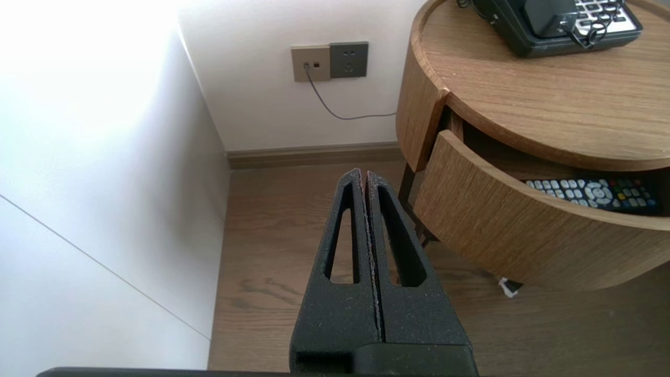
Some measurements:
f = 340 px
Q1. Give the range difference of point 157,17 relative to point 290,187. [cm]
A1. roughly -38.5 cm

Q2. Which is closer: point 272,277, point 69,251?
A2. point 69,251

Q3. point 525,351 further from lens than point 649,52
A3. yes

